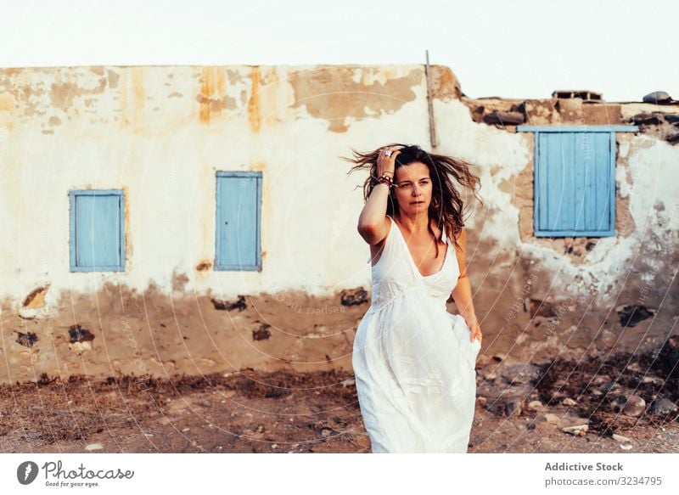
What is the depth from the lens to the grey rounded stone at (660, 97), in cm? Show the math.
Opposite edges: (642, 99), (674, 99)
Actual span parallel to the image plane ~ 25.6 cm
Apparent span = 674 - 642 = 32 px
Focal length ~ 720 px
Distance from the camera = focal length * actual span / apparent span = 720 * 25.6 / 32 = 576.0 cm
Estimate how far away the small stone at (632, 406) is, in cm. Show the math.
Opposite edges: (622, 408), (645, 408)
Actual span parallel to the image plane ~ 16.2 cm
Apparent span = 645 - 622 = 23 px
Distance from the camera = focal length * actual span / apparent span = 720 * 16.2 / 23 = 507.1 cm
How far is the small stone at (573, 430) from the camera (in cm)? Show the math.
Opposite edges: (562, 431), (588, 428)
Actual span parallel to the image plane ~ 17.3 cm
Apparent span = sqrt((588 - 562)**2 + (431 - 428)**2) = 26 px
Distance from the camera = focal length * actual span / apparent span = 720 * 17.3 / 26 = 479.1 cm
